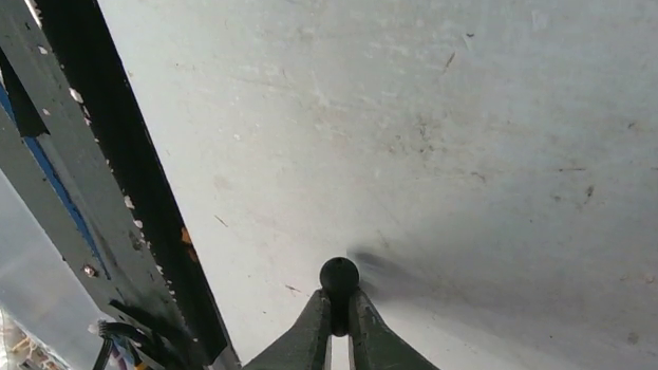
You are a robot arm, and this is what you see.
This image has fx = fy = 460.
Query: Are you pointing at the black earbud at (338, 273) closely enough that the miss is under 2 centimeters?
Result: Yes
